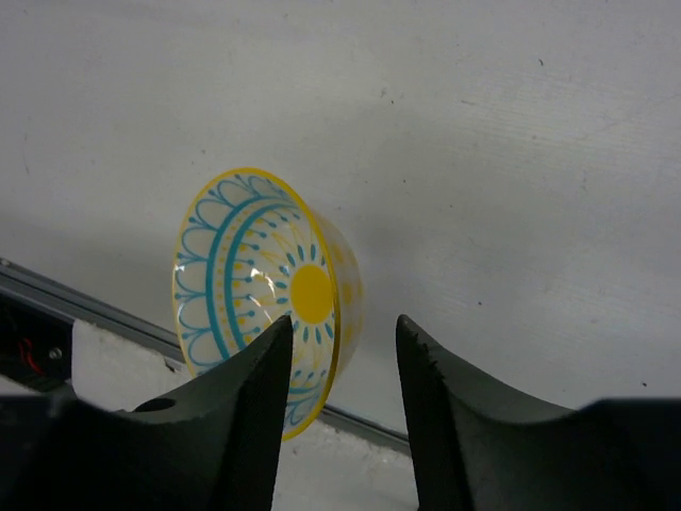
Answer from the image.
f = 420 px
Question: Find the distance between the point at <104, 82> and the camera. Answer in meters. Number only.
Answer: 0.393

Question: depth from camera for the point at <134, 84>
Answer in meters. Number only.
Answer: 0.383

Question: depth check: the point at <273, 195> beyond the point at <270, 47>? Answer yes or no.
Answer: No.

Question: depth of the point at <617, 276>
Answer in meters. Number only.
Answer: 0.288

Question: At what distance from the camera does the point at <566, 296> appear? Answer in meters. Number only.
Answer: 0.301

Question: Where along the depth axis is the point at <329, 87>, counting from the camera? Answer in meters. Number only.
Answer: 0.326

